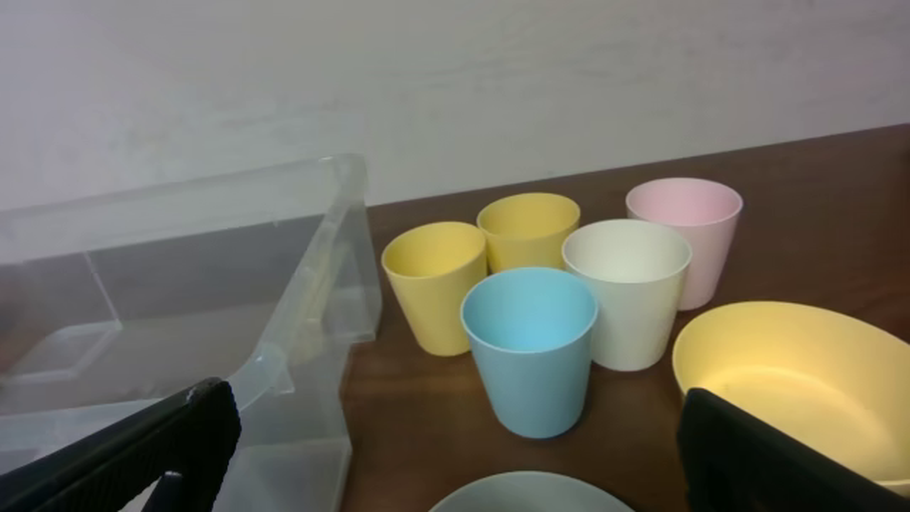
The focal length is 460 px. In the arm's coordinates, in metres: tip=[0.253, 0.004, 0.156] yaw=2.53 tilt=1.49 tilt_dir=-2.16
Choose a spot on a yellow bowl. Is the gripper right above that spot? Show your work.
Yellow bowl: pixel (806, 367)
Spot straight below the gripper: below the image
Error right in the image: about 0.184 m
Error up in the image: about 0.144 m
Image right, in the arm's axes = (cos(yaw), sin(yaw)) = (cos(2.53), sin(2.53)) = (-0.819, 0.574)
Image up, in the arm's axes = (-sin(yaw), cos(yaw)) = (-0.574, -0.819)
Move = error right * image right + error up * image up = 0.184 * (-0.819, 0.574) + 0.144 * (-0.574, -0.819) = (-0.233, -0.012) m
Goal = tip + move = (0.253, 0.004) + (-0.233, -0.012) = (0.020, -0.008) m
Distance to move = sqrt((-0.233)^2 + (-0.012)^2) = 0.233 m
Lined up (within 0.02 m)? 0.233 >= 0.02, so no
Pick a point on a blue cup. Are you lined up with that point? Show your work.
Blue cup: pixel (529, 307)
Spot straight below the gripper: below the image
Error right in the image: about 0.026 m
Error up in the image: about 0.171 m
Image right, in the arm's axes = (cos(yaw), sin(yaw)) = (cos(2.53), sin(2.53)) = (-0.819, 0.574)
Image up, in the arm's axes = (-sin(yaw), cos(yaw)) = (-0.574, -0.819)
Move = error right * image right + error up * image up = 0.026 * (-0.819, 0.574) + 0.171 * (-0.574, -0.819) = (-0.119, -0.125) m
Goal = tip + move = (0.253, 0.004) + (-0.119, -0.125) = (0.134, -0.121) m
Distance to move = sqrt((-0.119)^2 + (-0.125)^2) = 0.173 m
Lined up (within 0.02 m)? 0.173 >= 0.02, so no
